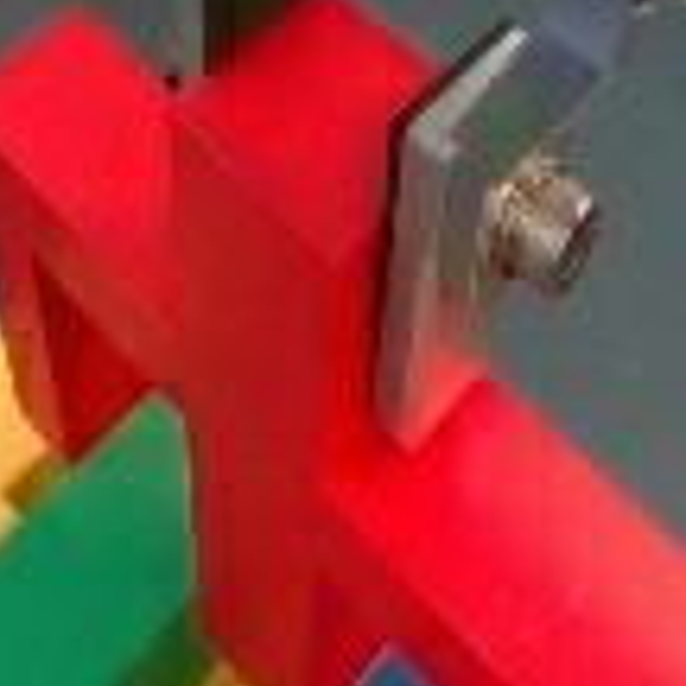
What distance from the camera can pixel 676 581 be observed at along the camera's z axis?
0.137 metres

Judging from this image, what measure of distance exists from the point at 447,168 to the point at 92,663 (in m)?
0.122

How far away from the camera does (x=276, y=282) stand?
5.01 inches

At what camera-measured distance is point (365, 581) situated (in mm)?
143

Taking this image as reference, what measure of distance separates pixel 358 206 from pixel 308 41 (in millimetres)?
25

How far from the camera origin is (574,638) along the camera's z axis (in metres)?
0.131

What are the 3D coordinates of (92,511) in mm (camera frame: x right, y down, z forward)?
(-55, 28, 213)

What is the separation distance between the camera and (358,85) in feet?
0.444

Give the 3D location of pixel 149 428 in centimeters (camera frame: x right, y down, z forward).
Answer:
(-4.5, 1.5, 22.7)

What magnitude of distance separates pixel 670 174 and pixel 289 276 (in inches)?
13.42

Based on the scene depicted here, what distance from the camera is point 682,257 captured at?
1.330 feet

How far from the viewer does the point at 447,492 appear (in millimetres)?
142

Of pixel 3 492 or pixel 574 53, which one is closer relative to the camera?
pixel 574 53

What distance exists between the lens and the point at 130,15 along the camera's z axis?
402mm

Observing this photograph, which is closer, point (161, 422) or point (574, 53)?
point (574, 53)

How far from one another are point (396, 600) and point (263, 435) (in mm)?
27

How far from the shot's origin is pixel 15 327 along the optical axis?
0.209 meters

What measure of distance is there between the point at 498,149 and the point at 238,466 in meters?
0.062

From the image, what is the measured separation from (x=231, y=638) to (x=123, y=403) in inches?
2.55

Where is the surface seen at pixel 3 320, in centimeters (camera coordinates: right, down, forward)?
(-7.4, -0.4, 21.4)
